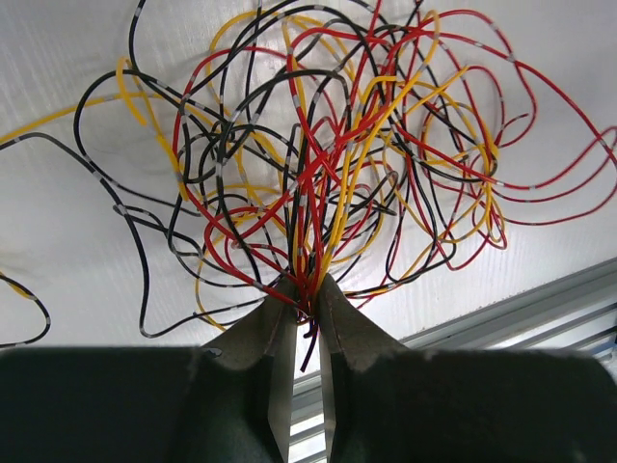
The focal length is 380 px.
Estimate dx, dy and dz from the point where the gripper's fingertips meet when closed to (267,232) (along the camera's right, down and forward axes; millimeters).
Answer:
(-11, -22, 28)

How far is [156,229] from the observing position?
157mm

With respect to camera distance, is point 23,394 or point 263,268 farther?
point 263,268

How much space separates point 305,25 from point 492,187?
0.136 m

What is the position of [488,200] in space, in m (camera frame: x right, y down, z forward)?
(0.108, -0.024, 0.200)

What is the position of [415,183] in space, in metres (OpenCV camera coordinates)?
(0.064, -0.031, 0.192)

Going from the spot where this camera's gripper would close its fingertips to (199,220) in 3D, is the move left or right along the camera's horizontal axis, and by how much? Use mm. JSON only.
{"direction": "left", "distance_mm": 41}

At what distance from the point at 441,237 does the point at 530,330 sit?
0.141m

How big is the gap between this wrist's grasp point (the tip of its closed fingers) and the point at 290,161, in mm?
57

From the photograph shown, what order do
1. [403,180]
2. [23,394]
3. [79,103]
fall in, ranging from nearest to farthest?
[23,394] < [79,103] < [403,180]

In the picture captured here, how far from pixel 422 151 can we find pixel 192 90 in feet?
0.366

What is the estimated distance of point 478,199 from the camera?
0.674 feet

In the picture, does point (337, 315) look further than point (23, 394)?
Yes

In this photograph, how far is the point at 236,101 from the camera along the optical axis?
0.152m

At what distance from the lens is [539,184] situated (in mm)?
215

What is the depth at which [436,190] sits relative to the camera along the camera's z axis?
0.647 ft

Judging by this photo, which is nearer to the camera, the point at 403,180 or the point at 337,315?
the point at 337,315

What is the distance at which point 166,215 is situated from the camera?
165 mm

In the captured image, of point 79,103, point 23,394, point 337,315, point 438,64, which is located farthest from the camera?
point 438,64

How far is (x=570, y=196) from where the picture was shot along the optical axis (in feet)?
0.742

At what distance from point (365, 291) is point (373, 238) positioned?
34mm

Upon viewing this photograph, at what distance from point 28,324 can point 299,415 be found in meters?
0.170

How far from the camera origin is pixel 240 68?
0.146 metres

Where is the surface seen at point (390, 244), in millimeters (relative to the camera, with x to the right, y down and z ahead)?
(54, 1, 206)

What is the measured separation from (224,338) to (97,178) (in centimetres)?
10.5

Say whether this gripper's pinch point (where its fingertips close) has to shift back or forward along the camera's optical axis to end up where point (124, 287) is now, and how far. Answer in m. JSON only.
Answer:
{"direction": "forward", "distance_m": 0.026}

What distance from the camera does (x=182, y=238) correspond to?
6.77 inches
